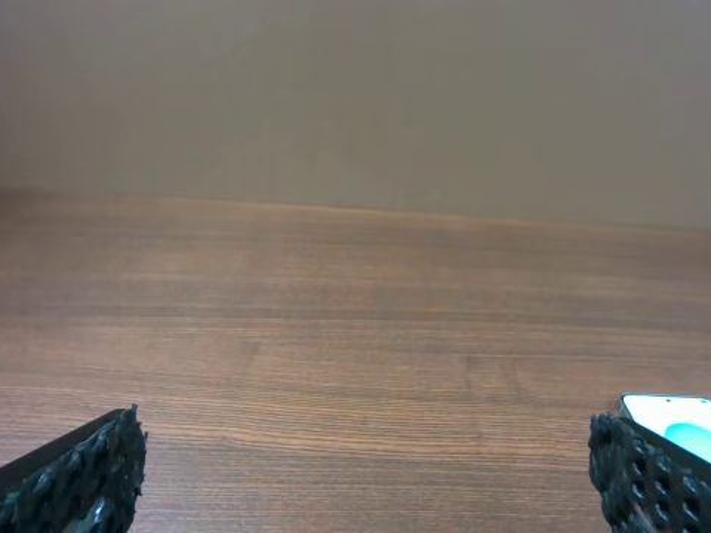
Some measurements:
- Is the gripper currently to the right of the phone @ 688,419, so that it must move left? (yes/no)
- no
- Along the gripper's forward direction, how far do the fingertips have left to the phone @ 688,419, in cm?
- 17.8 cm
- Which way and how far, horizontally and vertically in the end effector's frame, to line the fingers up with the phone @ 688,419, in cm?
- 21.5 cm to the right, 16.6 cm down
